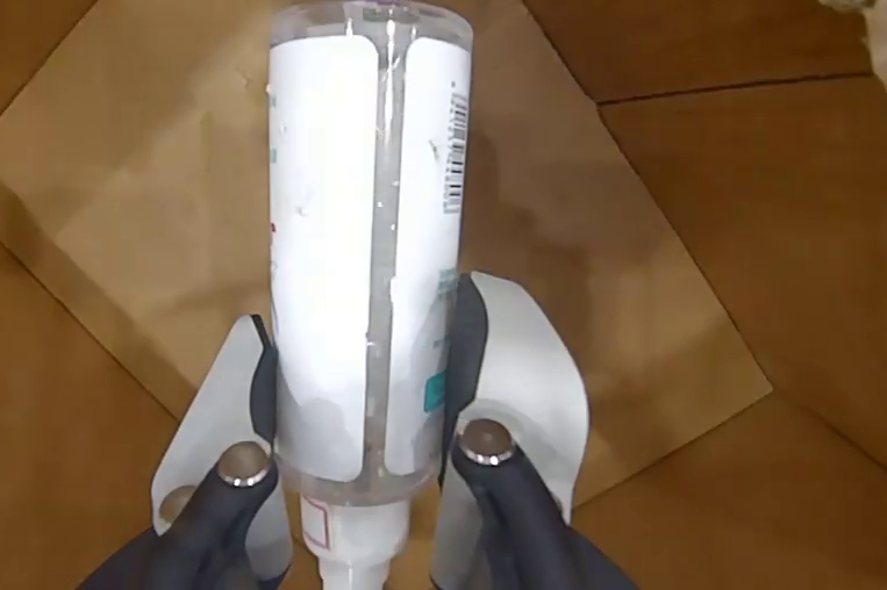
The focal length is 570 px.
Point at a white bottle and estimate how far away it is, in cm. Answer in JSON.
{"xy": [371, 84], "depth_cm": 9.2}
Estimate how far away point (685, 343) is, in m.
0.23
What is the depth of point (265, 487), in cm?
8.6
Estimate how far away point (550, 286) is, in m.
0.23
